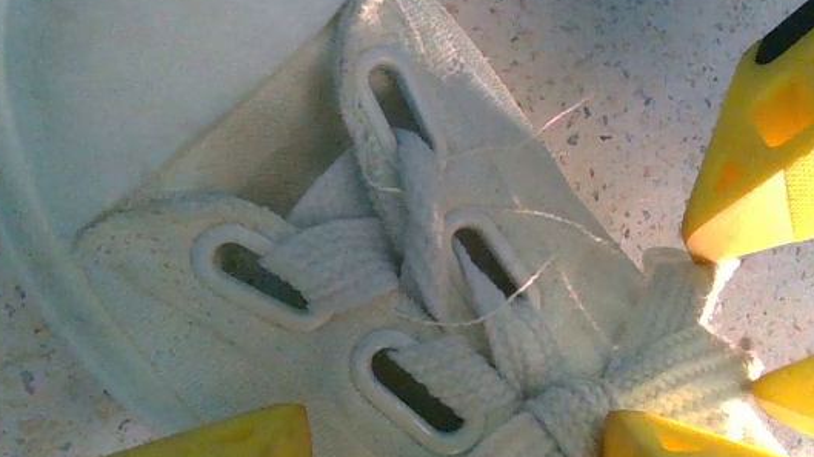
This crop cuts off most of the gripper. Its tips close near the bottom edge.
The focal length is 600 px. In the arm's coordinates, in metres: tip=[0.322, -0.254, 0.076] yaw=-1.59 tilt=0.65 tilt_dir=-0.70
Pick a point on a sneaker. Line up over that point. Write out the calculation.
Sneaker: at (266, 185)
Spot straight below the gripper: (454, 442)
Gap right in the image ~ -0.026 m
Gap up in the image ~ 0.041 m
Image right, in the arm's axes = (cos(yaw), sin(yaw)) = (cos(-1.59), sin(-1.59)) = (-0.019, -1.000)
Image up, in the arm's axes = (-sin(yaw), cos(yaw)) = (1.000, -0.019)
Move = gap right * image right + gap up * image up = -0.026 * (-0.019, -1.000) + 0.041 * (1.000, -0.019) = (0.041, 0.025) m
Target = tip + move = (0.322, -0.254) + (0.041, 0.025) = (0.363, -0.229) m
Distance to move = sqrt(0.041**2 + 0.025**2) = 0.048 m
Already lined up (within 0.02 m)? 0.048 >= 0.02, so no
